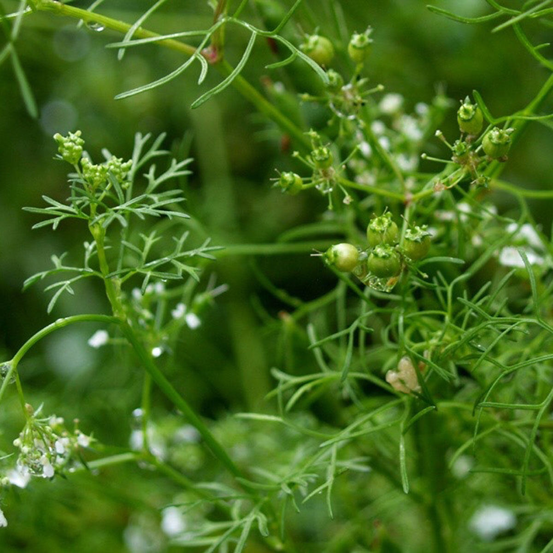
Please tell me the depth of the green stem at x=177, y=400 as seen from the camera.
approximately 0.164 meters

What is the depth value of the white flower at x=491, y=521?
approximately 0.217 meters

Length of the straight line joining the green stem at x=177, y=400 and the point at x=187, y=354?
approximately 0.117 meters

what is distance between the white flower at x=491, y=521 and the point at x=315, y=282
approximately 0.088 meters

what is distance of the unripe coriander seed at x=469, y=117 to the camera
approximately 0.157 meters

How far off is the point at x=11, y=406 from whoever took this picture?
approximately 0.231 meters

